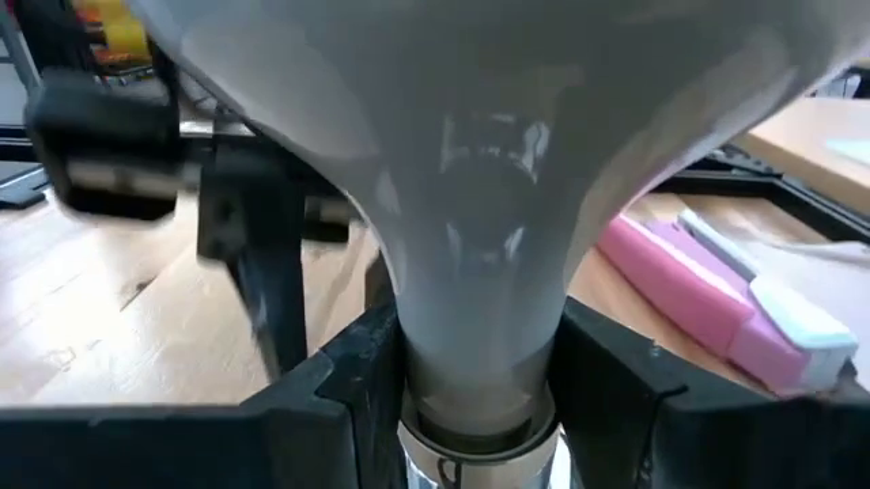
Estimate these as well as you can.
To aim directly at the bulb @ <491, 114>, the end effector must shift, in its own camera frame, up.
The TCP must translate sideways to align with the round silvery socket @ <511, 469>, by 0.6 cm right.
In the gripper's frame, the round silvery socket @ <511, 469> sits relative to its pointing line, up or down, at 1.8 cm down.
